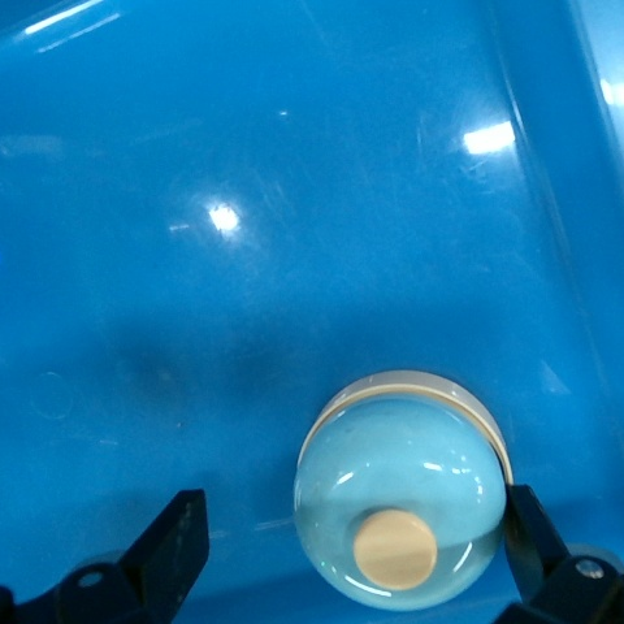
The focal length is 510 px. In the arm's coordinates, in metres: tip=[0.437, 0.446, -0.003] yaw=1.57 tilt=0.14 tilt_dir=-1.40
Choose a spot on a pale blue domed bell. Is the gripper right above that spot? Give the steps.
Pale blue domed bell: pixel (399, 511)
Going straight down, the gripper lands at: (354, 497)
Offset right in the image ≈ 0.019 m
Offset up in the image ≈ 0.017 m (measured parallel to the ground, though from here the point appears below the landing spot)
Image right, in the arm's axes = (cos(yaw), sin(yaw)) = (cos(1.57), sin(1.57)) = (0.001, 1.000)
Image up, in the arm's axes = (-sin(yaw), cos(yaw)) = (-1.000, 0.001)
Move = offset right × image right + offset up × image up = 0.019 × (0.001, 1.000) + 0.017 × (-1.000, 0.001) = (-0.017, 0.019) m
New position = tip + move = (0.437, 0.446) + (-0.017, 0.019) = (0.420, 0.465) m
Distance to move = √((-0.017)² + 0.019²) = 0.025 m
Lined up (within 0.02 m)? 0.025 ≥ 0.02, so no
